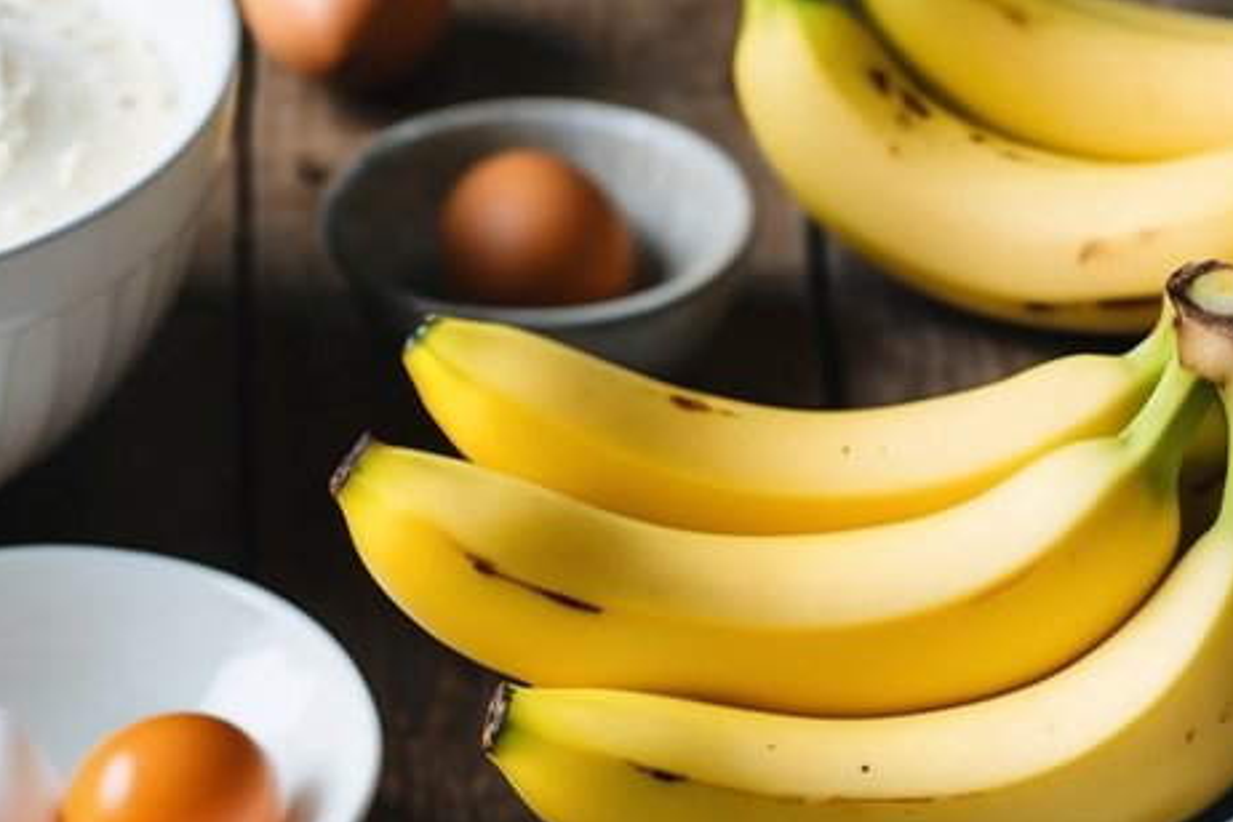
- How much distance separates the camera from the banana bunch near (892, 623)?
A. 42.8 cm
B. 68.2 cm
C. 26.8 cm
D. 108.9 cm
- D. 108.9 cm
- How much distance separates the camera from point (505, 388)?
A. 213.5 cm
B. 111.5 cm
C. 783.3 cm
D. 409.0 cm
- B. 111.5 cm
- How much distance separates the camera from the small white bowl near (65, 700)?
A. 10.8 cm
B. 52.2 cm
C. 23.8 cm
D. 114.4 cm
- D. 114.4 cm
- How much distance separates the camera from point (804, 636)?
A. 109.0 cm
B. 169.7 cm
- A. 109.0 cm
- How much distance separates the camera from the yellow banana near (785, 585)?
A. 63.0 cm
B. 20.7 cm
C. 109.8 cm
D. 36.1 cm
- C. 109.8 cm
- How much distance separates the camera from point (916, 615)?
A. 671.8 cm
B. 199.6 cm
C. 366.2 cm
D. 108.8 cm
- D. 108.8 cm
